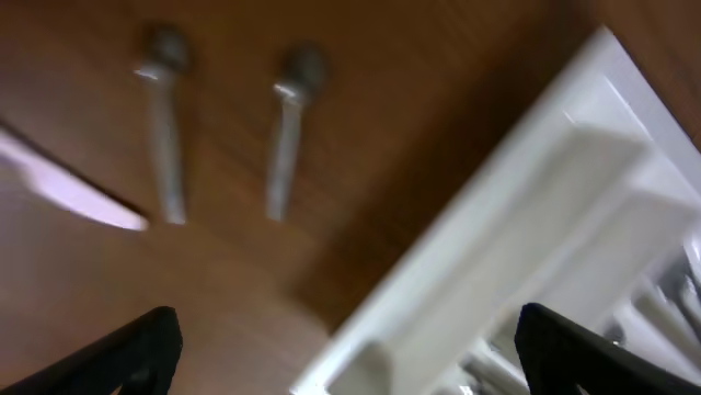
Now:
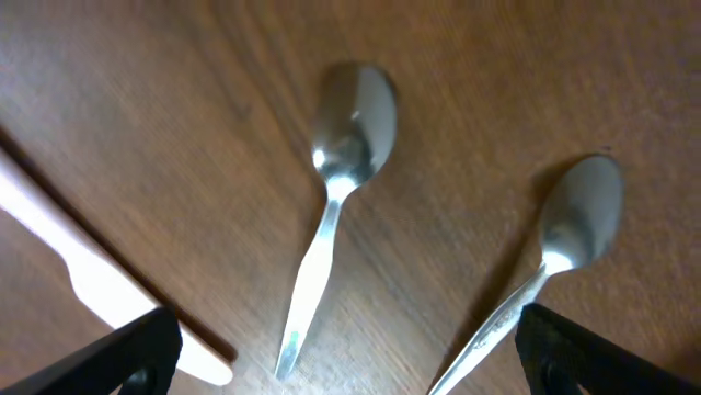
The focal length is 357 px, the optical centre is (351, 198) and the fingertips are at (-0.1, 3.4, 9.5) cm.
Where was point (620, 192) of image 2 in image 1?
[319, 57]
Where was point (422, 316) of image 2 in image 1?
[239, 154]
